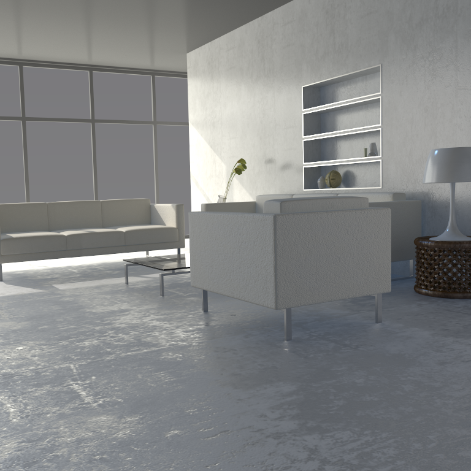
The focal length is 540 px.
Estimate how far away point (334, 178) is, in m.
4.979
